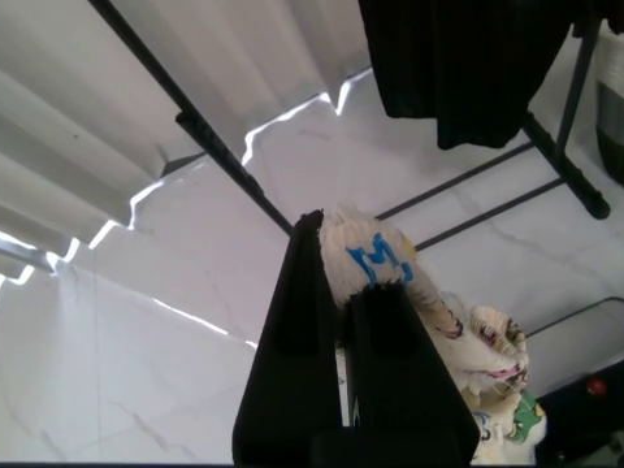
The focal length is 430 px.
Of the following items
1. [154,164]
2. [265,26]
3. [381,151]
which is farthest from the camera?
[154,164]

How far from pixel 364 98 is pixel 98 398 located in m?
1.36

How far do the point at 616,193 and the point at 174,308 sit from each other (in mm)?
1322

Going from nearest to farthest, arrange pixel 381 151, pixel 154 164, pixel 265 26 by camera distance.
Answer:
1. pixel 265 26
2. pixel 381 151
3. pixel 154 164

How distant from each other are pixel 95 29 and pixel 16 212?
0.74 metres

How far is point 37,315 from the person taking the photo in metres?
1.58

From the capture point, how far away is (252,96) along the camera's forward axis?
1.41 metres

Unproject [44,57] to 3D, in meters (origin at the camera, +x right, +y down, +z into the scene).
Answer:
(-0.720, -0.475, 1.095)

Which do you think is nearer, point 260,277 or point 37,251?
point 260,277

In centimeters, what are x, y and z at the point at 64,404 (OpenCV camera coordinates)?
(-84.0, 58.1, 137.7)

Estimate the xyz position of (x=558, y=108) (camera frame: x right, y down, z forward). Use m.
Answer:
(0.711, -0.363, 1.244)

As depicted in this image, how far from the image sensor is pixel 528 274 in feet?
3.61

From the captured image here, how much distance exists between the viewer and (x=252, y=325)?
4.198ft

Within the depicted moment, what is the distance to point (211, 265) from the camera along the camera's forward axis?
1.42 meters

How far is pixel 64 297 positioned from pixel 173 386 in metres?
0.64

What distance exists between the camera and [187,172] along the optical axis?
1.63 metres

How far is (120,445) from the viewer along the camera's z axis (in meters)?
1.26

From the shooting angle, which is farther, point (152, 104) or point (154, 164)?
point (154, 164)

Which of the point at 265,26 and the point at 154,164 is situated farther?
the point at 154,164

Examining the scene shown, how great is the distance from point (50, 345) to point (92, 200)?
558 mm

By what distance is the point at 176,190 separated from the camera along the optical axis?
1613 millimetres

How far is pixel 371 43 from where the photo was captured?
2.682 feet

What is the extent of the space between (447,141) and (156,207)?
113.5 centimetres
